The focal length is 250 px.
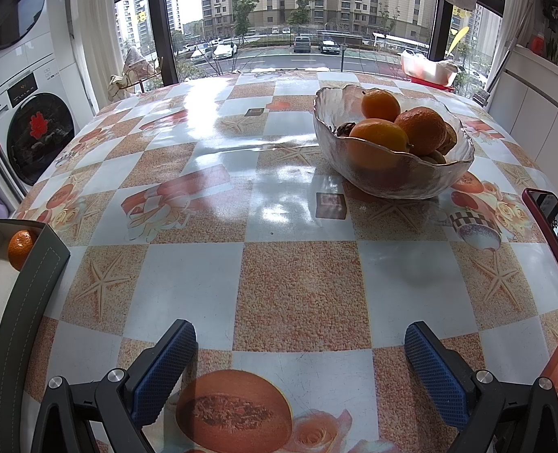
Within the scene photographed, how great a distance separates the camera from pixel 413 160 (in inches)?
4.73

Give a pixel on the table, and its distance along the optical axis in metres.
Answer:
[297, 282], 0.127 metres

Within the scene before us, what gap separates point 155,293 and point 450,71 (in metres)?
1.520

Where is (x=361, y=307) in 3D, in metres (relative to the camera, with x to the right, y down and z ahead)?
(0.041, 0.040, 0.115)

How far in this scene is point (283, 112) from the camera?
0.878 ft

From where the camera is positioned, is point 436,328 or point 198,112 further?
point 198,112

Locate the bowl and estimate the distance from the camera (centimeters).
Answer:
[394, 176], 13.8 centimeters

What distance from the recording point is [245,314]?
11.7 cm

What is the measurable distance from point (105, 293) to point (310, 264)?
5.10 inches

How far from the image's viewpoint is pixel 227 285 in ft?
0.421

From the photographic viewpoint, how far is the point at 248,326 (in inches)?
4.43

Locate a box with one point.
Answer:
(24,282)

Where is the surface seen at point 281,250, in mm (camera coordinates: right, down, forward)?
(2, 13, 142)

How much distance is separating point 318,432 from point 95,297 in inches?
5.90

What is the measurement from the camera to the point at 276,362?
10.0 cm

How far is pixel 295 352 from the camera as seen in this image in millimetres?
103

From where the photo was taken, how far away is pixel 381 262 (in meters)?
0.132

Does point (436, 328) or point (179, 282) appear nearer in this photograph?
point (436, 328)

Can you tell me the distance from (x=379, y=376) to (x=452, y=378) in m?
0.042
